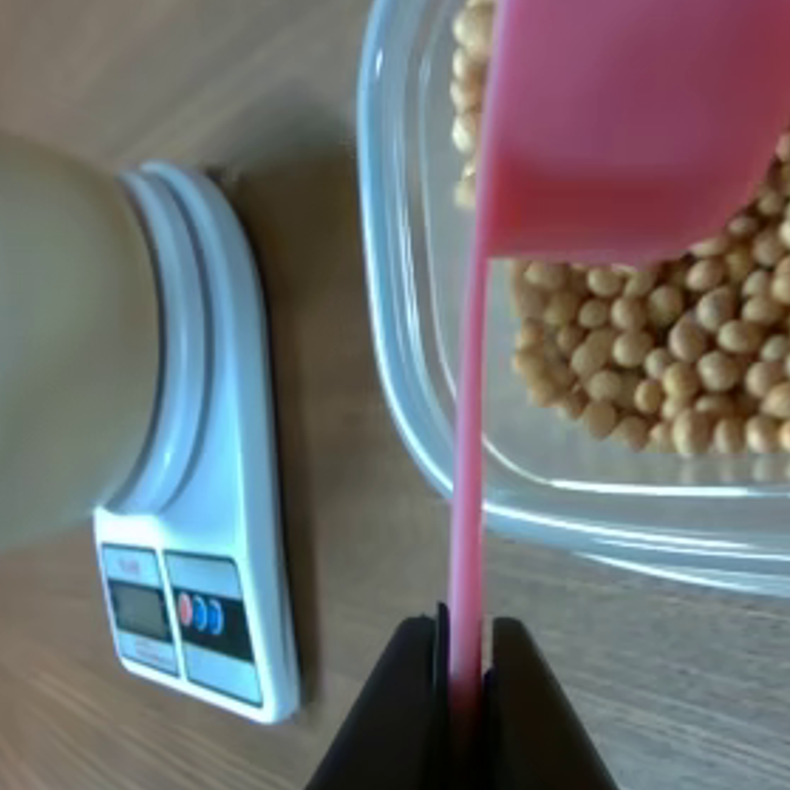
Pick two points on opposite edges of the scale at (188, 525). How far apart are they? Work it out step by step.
True size ≈ 21.3 cm
Opposite edges: (155, 165), (204, 700)
Apparent size = √((204 - 155)² + (700 - 165)²) = 537 px
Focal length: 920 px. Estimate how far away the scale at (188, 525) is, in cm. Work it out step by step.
Depth = focal length × true size / apparent size = 920 × 21.3 / 537 = 36.5 cm
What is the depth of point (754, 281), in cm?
15.8
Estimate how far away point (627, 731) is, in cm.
22.0
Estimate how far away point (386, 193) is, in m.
0.172
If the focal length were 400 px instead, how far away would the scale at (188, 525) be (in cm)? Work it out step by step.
Depth = focal length × true size / apparent size = 400 × 21.3 / 537 = 15.9 cm
